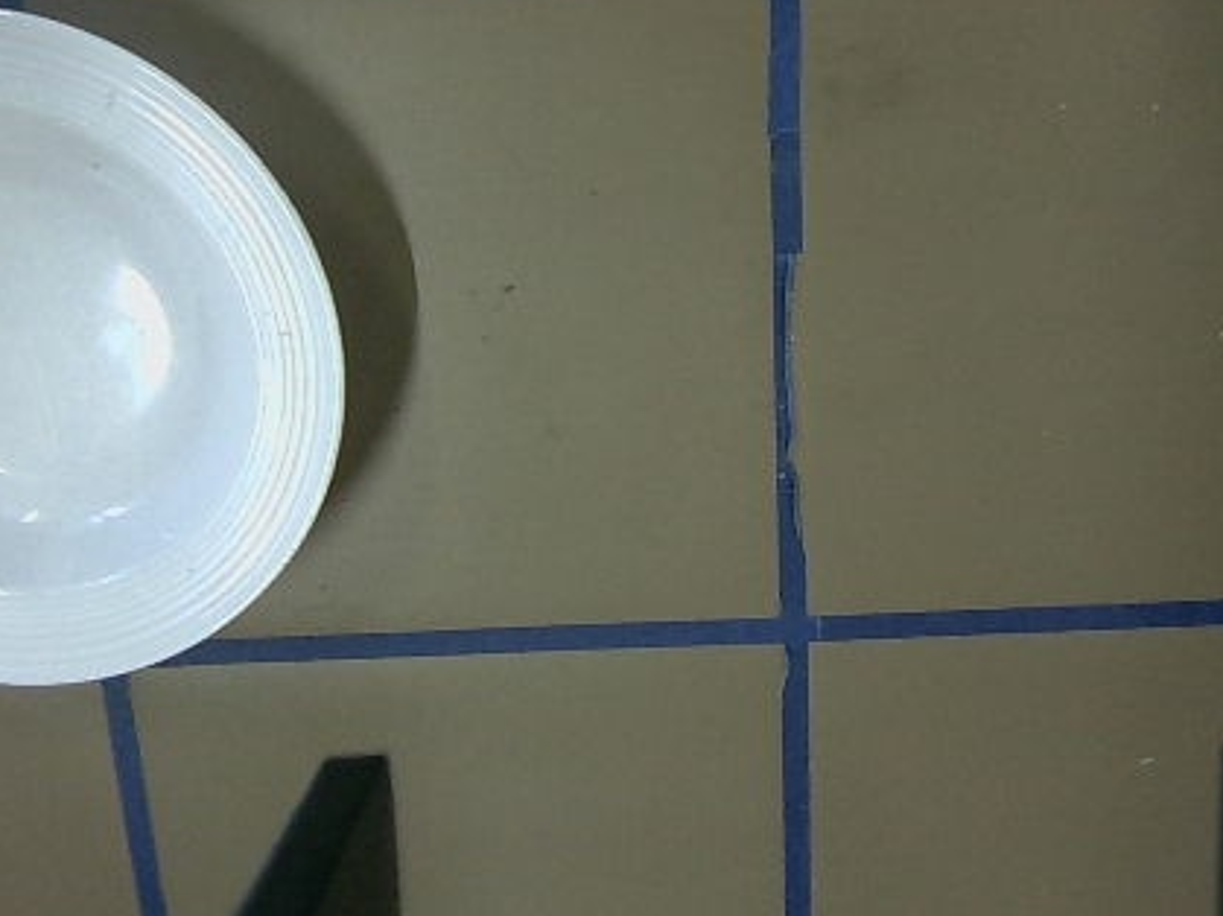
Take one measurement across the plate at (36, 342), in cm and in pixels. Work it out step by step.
Physical size ≈ 21.7 cm
Edges: (51, 21), (51, 684)
Size in the image = 684 - 21 = 663 px
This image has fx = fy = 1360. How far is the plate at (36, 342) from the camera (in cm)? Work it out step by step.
Distance from the camera = focal length · physical size / size in the image = 1360 · 21.7 / 663 = 44.5 cm
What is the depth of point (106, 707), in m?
0.492
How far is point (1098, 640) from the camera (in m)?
0.483
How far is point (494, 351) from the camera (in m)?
0.457
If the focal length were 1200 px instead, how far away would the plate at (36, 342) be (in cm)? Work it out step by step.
Distance from the camera = focal length · physical size / size in the image = 1200 · 21.7 / 663 = 39.3 cm
